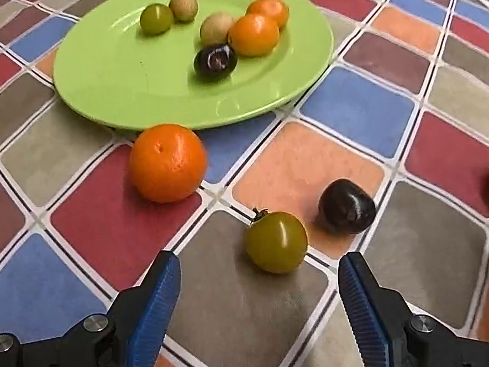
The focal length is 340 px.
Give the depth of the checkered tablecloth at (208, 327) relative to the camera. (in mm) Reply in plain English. It's roughly 142 millimetres from the lens.
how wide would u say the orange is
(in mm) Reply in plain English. The orange: about 39 millimetres.
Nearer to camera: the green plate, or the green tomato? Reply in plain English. Closer: the green tomato
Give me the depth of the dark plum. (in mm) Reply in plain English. Somewhere near 157 millimetres.
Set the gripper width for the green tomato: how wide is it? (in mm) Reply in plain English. About 29 millimetres.
